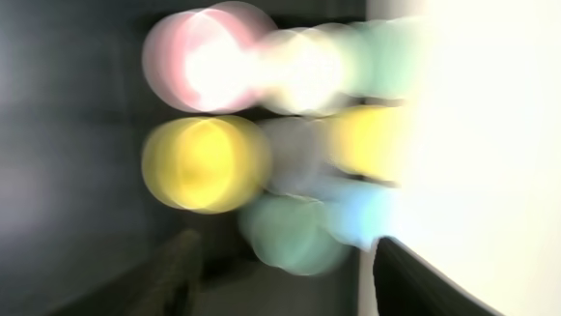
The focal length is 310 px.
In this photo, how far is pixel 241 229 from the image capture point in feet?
1.239

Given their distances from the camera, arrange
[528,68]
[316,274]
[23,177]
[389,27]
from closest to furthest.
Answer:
[23,177], [528,68], [389,27], [316,274]

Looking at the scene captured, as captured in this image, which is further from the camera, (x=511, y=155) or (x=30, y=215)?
(x=511, y=155)

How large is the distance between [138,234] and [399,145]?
299 mm

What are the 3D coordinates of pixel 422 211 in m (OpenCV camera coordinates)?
(0.158, 0.059, 0.351)

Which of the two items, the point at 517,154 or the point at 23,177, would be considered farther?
the point at 517,154

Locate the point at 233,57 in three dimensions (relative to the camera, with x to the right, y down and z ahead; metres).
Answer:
(-0.041, -0.087, 0.270)

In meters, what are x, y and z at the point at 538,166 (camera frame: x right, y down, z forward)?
(0.245, 0.008, 0.302)

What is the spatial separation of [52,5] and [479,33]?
0.385 m

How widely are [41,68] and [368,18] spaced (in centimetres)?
34.0

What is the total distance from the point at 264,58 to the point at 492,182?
258 millimetres

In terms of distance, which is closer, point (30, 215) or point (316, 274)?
point (30, 215)

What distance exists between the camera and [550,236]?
1.006 ft

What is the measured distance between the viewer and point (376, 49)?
0.346 m

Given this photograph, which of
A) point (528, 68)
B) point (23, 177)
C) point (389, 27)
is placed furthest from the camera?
point (389, 27)

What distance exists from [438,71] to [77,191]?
37.1 centimetres

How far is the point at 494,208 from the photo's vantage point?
0.321m

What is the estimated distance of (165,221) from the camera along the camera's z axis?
1.081 feet

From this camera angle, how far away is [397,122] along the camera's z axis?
35.8 cm

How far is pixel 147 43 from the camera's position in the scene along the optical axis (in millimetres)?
296

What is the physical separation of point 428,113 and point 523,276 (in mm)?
190

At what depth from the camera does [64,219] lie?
0.280 metres

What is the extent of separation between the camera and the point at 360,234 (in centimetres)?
37.7
